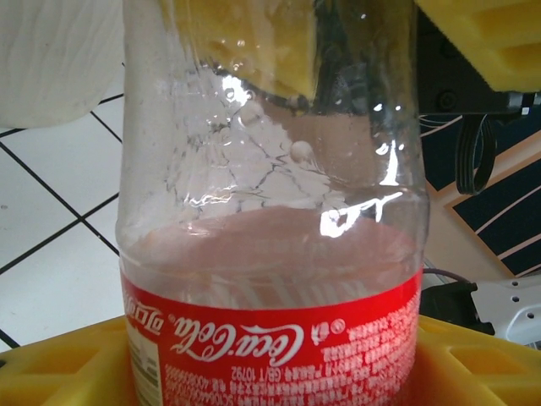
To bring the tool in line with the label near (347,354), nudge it right.
